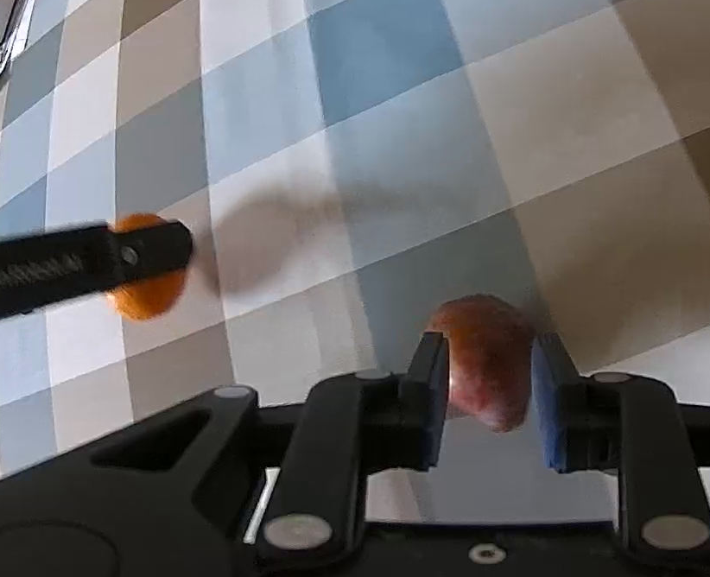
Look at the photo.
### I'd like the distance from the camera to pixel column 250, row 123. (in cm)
Around 28.6 centimetres.

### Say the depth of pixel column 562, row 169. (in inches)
8.4 inches, roughly.

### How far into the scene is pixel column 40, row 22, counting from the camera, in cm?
The depth is 41.8 centimetres.

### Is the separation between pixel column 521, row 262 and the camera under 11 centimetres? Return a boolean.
false

